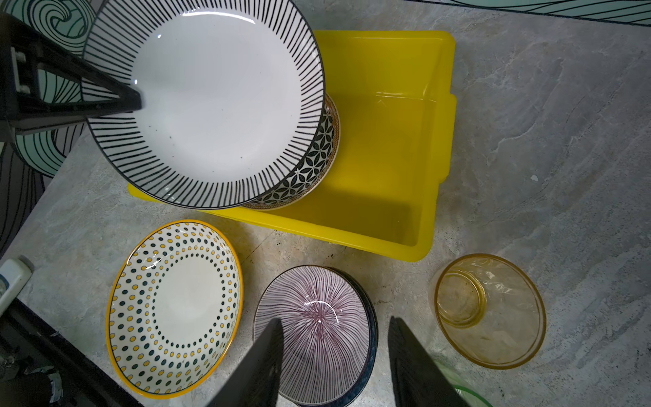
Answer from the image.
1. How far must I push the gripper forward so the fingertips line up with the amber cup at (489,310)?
4.5 inches more.
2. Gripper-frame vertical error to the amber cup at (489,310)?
You'd move 5.2 inches down.
